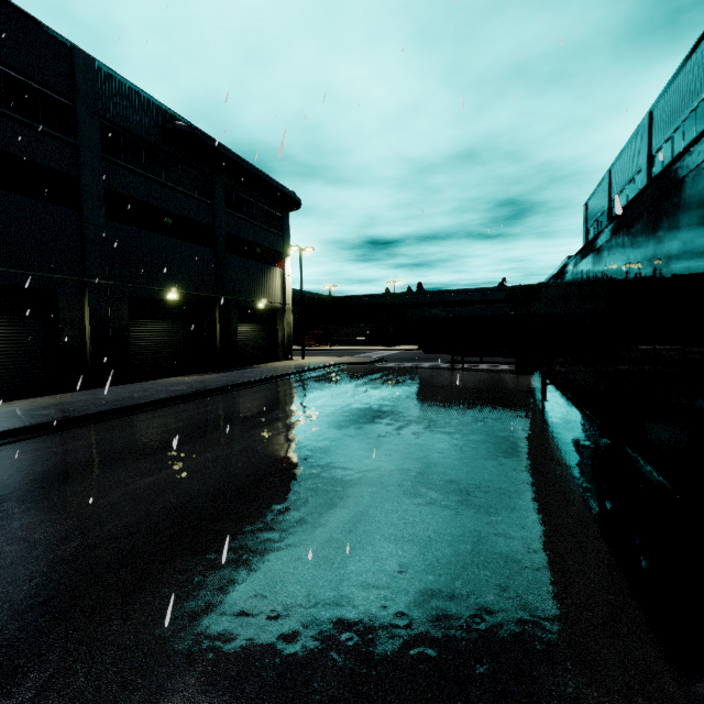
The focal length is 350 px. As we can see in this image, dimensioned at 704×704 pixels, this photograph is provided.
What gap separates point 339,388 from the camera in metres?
16.6

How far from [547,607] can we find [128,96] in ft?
80.6

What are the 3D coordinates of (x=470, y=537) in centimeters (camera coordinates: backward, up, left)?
(-453, -239, -152)

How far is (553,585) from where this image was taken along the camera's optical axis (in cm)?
365

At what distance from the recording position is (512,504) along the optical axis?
5.37m

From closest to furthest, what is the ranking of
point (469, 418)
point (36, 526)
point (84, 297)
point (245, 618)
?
point (245, 618), point (36, 526), point (469, 418), point (84, 297)

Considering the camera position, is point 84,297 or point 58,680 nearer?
point 58,680

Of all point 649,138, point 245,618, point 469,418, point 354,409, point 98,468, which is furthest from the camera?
point 649,138

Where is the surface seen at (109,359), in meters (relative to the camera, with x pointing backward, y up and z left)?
(-16.62, -0.34, 11.46)

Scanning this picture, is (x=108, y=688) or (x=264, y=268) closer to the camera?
(x=108, y=688)

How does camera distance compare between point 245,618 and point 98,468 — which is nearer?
point 245,618

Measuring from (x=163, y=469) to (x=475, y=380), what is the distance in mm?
15799

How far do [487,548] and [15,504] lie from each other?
7144 mm

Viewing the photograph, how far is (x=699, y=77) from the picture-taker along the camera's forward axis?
15.7 metres

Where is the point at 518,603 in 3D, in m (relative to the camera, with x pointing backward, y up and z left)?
(-3.43, -2.45, -1.62)

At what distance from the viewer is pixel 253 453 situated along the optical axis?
7.82m

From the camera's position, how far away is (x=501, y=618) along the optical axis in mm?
3246

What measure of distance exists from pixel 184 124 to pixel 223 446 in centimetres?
1953

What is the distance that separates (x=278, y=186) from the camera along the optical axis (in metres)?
27.3

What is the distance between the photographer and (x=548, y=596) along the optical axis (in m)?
3.51

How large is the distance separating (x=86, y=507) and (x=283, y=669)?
4.48 metres

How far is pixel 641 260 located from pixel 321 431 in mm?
7634

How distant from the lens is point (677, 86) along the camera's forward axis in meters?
17.7
